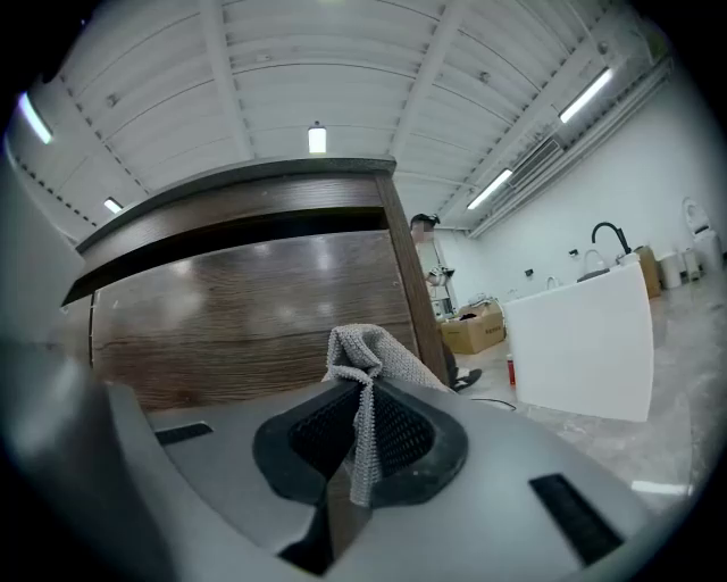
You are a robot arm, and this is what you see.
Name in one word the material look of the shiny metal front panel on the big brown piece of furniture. Wood
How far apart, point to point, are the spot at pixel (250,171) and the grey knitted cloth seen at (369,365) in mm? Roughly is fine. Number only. 186
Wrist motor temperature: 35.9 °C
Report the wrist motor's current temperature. The wrist motor is at 35.9 °C.
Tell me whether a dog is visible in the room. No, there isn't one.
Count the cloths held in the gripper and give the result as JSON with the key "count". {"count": 1}
